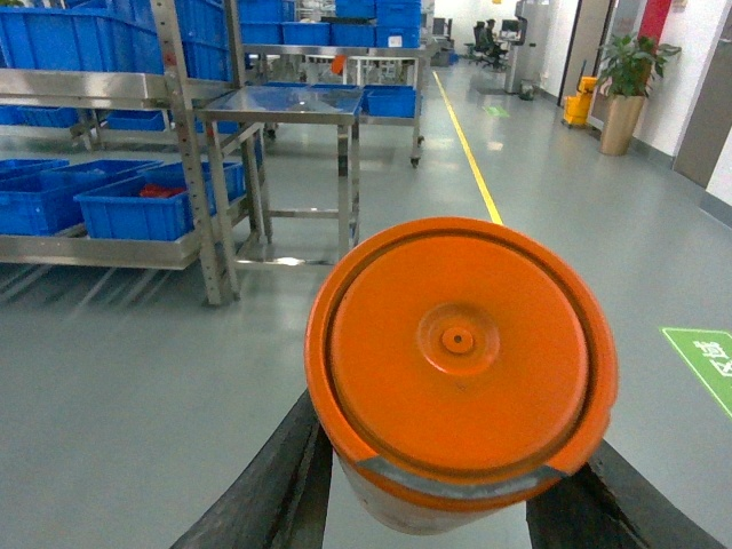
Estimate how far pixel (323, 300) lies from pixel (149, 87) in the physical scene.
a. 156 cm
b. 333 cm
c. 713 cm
a.

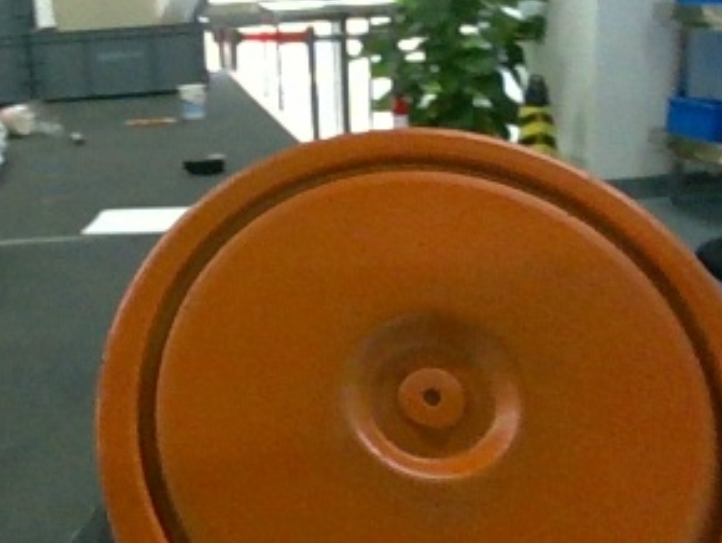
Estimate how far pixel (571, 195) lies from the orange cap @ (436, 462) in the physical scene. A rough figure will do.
2 cm

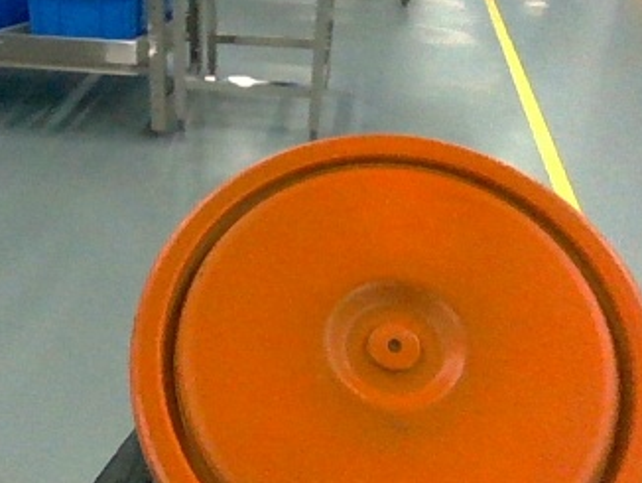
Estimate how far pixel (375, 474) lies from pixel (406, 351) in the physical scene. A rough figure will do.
1 cm

